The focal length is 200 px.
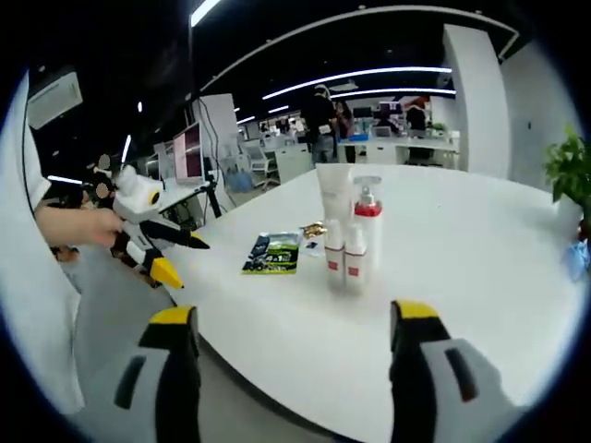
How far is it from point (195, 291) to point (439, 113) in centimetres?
586.7

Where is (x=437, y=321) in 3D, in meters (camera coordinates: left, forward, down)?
(-0.070, 0.065, 0.049)

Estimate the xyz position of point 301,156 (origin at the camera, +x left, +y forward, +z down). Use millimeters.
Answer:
(-116, 2838, -973)

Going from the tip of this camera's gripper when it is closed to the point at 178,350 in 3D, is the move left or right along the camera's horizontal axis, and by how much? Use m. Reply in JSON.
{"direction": "left", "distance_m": 0.059}

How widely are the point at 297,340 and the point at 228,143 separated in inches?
185.50

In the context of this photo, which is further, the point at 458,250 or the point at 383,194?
the point at 383,194

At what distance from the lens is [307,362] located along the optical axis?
0.625 feet

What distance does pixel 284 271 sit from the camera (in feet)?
1.180

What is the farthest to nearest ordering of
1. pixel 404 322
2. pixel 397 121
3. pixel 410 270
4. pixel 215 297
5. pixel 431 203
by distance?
1. pixel 397 121
2. pixel 431 203
3. pixel 215 297
4. pixel 410 270
5. pixel 404 322

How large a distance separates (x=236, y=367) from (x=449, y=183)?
3.029ft

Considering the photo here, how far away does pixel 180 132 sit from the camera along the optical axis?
0.711m

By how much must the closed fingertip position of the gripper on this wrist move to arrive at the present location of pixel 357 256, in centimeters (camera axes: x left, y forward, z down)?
(-7.3, 11.5, -0.8)

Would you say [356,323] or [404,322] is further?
[356,323]

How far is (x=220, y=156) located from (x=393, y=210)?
4.417m

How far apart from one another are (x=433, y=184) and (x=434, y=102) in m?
5.121

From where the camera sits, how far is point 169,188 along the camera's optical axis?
79.6cm

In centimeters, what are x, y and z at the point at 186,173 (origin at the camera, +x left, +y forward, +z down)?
(46.5, 73.7, -20.2)

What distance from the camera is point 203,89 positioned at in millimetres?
3492

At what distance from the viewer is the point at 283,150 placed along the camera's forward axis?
294.3 centimetres

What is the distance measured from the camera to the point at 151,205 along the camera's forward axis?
0.239m

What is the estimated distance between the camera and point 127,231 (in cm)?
20.2

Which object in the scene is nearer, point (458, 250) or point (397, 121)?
point (458, 250)

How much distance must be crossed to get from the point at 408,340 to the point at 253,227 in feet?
1.748

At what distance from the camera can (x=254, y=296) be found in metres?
0.312

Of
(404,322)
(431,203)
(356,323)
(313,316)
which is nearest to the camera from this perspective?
(404,322)

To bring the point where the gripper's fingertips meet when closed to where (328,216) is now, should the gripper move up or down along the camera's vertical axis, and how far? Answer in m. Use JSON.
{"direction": "up", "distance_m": 0.062}

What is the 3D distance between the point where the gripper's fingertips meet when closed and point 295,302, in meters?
0.177
